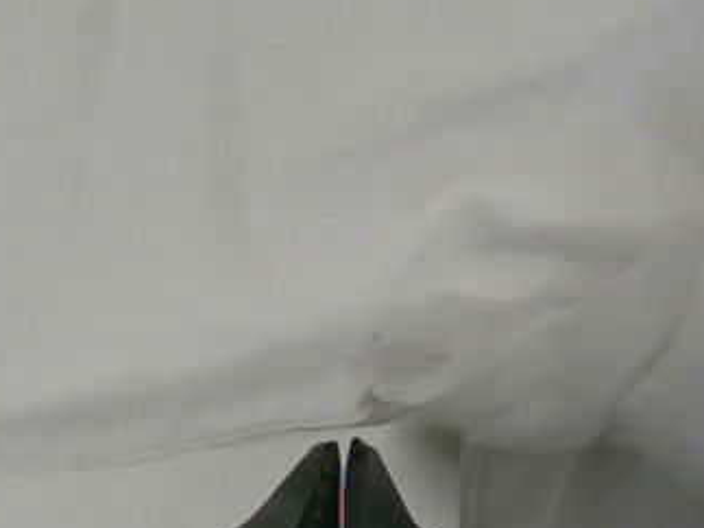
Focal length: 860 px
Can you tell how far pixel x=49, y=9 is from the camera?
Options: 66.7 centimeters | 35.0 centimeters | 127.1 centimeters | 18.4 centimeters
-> 18.4 centimeters
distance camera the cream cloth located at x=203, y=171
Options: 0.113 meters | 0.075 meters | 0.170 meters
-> 0.170 meters
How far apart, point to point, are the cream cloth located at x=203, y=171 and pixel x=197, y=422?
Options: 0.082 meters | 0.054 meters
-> 0.054 meters
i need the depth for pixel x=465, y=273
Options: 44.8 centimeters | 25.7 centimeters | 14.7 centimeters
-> 14.7 centimeters
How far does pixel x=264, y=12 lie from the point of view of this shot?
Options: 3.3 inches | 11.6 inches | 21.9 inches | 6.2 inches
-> 6.2 inches
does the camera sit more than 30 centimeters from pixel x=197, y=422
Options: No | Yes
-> No
